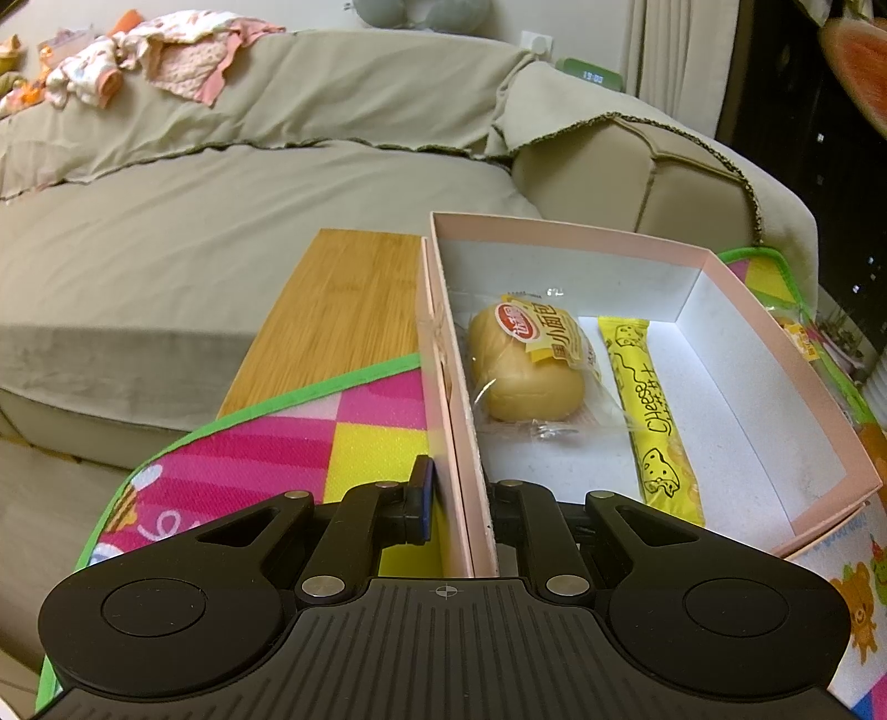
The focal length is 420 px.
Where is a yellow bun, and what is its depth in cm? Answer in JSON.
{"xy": [546, 388], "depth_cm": 17.5}
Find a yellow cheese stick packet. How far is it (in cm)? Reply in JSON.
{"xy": [669, 486], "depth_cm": 16.0}
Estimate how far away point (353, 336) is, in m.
0.241
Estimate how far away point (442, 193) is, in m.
0.596
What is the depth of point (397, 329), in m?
0.250
